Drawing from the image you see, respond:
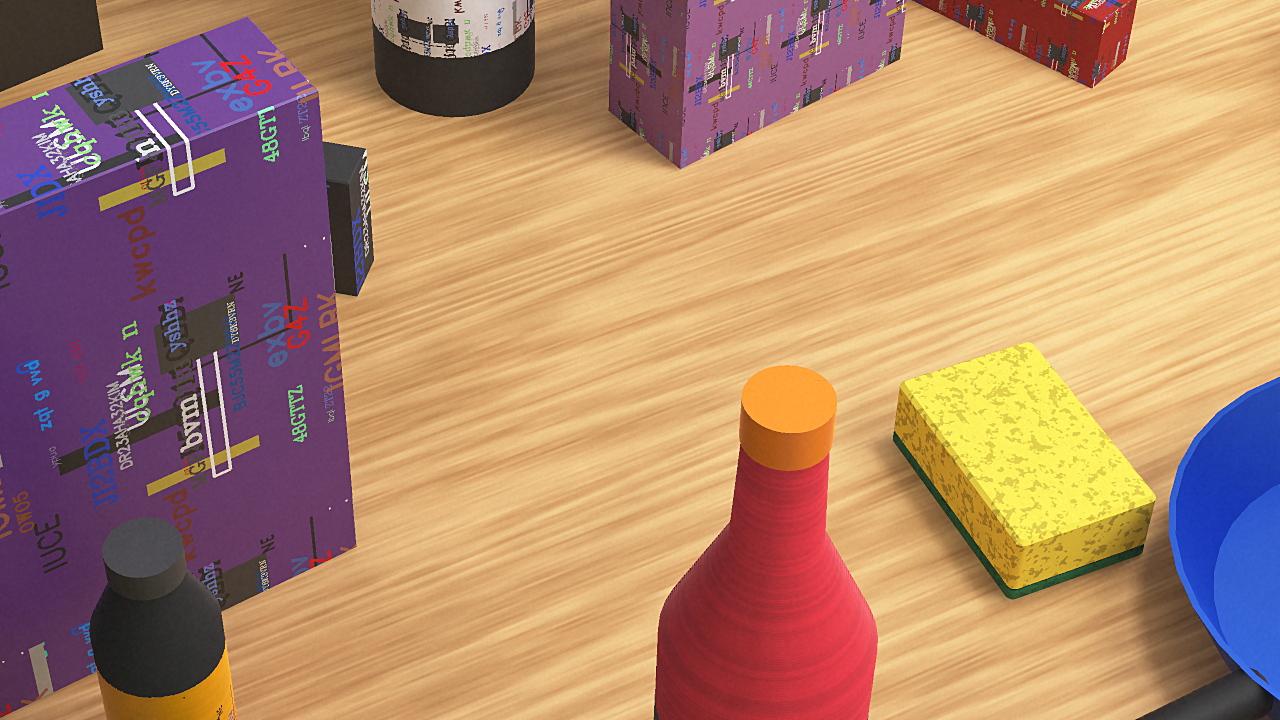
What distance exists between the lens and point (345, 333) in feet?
4.068

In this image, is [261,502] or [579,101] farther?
[579,101]

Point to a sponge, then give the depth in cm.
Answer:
[1022,469], 113.1 cm

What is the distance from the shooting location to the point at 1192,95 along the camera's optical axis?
1.390 m

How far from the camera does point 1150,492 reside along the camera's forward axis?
1123 mm

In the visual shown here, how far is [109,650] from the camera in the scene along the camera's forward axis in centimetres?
96.1

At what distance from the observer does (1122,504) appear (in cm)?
111.8

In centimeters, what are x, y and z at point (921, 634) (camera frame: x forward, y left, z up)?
(111.2, -12.4, -12.1)

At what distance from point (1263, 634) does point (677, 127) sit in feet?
1.336

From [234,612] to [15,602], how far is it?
113mm

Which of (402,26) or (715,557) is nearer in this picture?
(715,557)

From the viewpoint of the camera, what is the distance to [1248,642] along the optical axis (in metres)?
1.108

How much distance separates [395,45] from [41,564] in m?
0.419

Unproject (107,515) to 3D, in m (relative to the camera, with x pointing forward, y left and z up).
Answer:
(1.030, 0.217, -0.063)

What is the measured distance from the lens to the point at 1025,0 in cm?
138.8

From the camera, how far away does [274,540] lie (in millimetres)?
1103

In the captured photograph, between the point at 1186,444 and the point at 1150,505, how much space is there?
0.086 meters

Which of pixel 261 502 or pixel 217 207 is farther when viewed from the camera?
pixel 261 502
